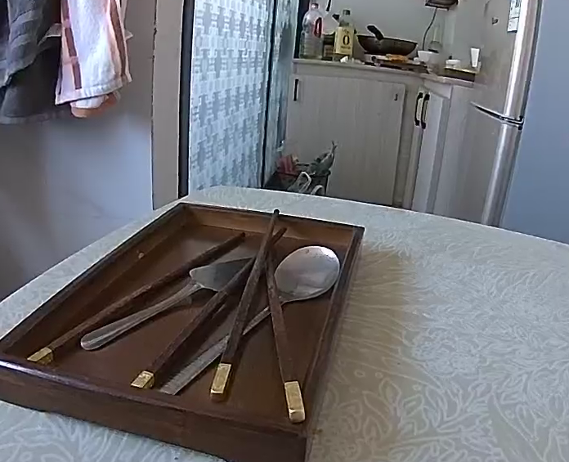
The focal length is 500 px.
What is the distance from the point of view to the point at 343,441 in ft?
0.773

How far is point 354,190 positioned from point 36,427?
2312 mm

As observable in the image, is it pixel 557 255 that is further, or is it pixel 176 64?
pixel 176 64

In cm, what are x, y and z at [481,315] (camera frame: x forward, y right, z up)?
(37.7, 15.8, -6.3)

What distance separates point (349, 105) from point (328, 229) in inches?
77.49

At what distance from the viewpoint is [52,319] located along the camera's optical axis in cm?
28.7

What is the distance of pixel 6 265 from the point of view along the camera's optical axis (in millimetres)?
1019

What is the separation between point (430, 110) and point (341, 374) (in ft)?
5.103

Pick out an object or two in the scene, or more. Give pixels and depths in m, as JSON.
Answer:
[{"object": "brown wooden utensil tray", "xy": [153, 405], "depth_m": 0.214}]

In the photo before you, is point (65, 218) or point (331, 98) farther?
point (331, 98)

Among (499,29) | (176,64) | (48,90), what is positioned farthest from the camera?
(499,29)

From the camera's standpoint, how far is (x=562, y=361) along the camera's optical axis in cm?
31.8

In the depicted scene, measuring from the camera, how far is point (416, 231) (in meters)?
0.556

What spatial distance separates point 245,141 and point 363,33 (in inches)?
43.48

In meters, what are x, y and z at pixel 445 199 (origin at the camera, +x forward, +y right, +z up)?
(1.462, 0.480, 0.107)

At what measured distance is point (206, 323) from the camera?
0.312 metres

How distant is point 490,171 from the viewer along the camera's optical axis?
1.033 m

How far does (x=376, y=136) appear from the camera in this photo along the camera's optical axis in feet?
7.688
